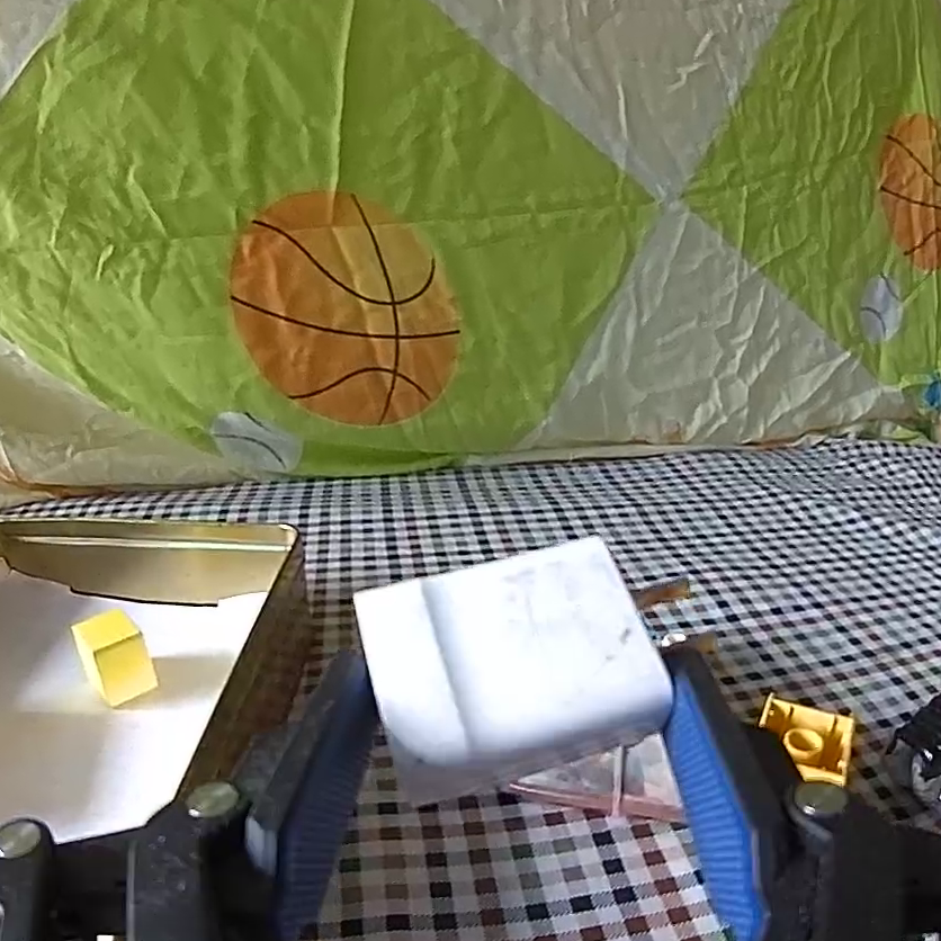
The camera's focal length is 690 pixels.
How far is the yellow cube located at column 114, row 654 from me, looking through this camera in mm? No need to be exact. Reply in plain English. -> Depth: 236 mm.
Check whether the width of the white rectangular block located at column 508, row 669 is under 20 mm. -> no
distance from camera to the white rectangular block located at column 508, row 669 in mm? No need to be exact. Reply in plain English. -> About 108 mm from the camera.
